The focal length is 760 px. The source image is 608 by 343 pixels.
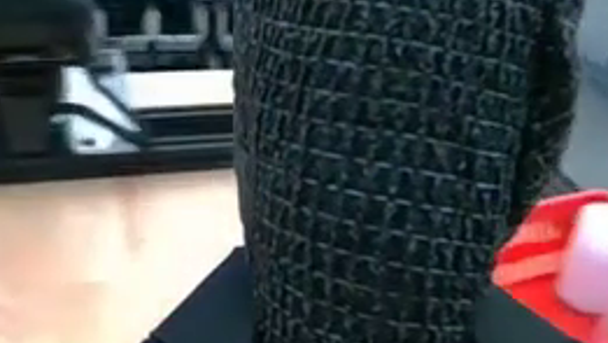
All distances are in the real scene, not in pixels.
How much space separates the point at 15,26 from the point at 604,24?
3.461 m

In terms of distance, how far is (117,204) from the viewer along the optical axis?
20.38 inches

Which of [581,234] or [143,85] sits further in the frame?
[143,85]

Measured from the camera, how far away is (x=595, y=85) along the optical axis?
10.155 feet

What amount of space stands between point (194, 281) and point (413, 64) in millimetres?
400

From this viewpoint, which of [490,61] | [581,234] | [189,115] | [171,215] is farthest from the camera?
[189,115]

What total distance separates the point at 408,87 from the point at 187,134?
0.524 meters

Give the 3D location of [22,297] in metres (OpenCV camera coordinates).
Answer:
(-0.163, 0.072, 0.426)

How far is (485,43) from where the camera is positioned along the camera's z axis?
0.233 feet

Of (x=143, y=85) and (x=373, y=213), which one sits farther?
(x=143, y=85)

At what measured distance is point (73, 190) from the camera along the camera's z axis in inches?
20.70

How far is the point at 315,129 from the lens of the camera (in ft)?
0.241

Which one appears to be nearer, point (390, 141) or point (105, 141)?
point (390, 141)

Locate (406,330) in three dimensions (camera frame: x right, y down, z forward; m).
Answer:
(0.010, 0.015, 0.074)

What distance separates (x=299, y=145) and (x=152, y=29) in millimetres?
2132

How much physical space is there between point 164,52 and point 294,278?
2141mm

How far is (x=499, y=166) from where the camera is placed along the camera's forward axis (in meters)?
0.074

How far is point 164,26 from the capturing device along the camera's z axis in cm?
213.6

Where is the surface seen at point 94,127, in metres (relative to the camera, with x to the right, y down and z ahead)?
(-0.160, -0.034, 0.561)

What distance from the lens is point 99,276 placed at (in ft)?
1.476

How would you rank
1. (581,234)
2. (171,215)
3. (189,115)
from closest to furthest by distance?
(581,234) < (171,215) < (189,115)

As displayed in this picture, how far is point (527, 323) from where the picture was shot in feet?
0.260

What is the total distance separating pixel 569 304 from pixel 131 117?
0.334m
